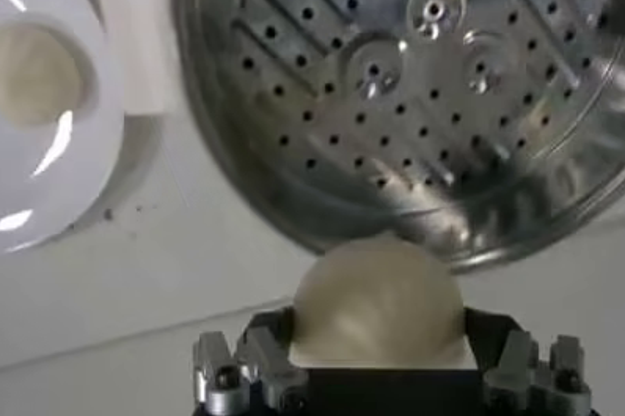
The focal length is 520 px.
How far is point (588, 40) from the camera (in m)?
0.33
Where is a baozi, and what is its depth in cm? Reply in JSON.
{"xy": [371, 303], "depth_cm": 22.2}
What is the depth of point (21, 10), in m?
0.38
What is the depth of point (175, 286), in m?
0.54
